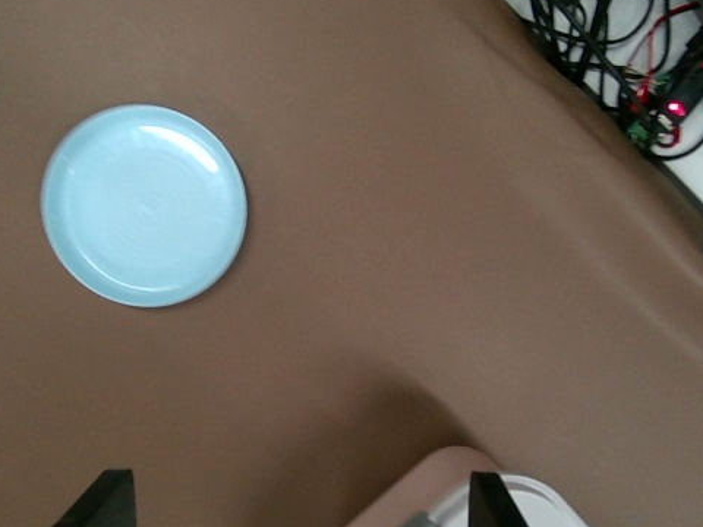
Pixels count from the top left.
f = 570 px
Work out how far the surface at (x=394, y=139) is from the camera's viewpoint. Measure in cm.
Approximately 56.2 cm.
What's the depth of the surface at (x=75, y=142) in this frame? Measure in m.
0.520 m, roughly.
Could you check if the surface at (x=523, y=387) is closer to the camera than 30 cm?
no
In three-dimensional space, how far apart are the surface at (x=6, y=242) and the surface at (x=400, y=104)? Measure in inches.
About 15.8 in apart.
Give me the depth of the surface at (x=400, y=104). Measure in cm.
It's about 56.1 cm away.
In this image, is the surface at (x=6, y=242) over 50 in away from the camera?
no
